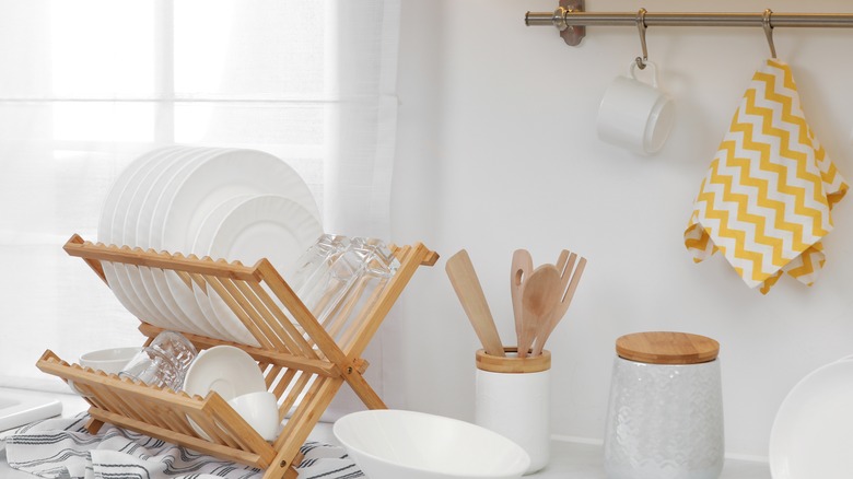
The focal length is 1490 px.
**Question:** How far would I have to move to get from the white plate at <209, 196> to the zigzag patterned towel at <768, 188> in a straight line?
**Answer:** 2.2 ft

**Question:** Width of the white mug at <635, 113> please.
**Answer:** 0.3 ft

**Question:** In the actual world, the wooden utensil at <474, 301> is how far from the wooden canister lid at <667, 348>?
**Answer:** 0.8 ft

**Question:** Guess how far the white mug at <635, 113> is from the lens.
**Answer:** 5.9 ft

**Question:** Estimate the white plate at <209, 196>'s real width, not how big it looks in the image.
**Answer:** 0.8 ft

**Question:** Could a parallel gripper set to 0.13 ft close around the white ceramic utensil holder at <516, 400>? (yes/no)
**Answer:** no

